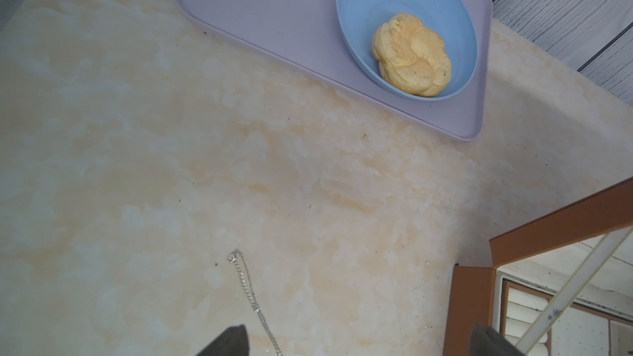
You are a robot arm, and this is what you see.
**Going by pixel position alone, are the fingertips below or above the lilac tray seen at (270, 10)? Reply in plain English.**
The fingertips appear below the lilac tray seen at (270, 10) in the photo.

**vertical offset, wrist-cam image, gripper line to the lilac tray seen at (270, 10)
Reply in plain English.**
Nudge it 14cm up.

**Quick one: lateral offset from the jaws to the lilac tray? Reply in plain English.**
Close to 9cm to the left.

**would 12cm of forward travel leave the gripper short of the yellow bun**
Yes.

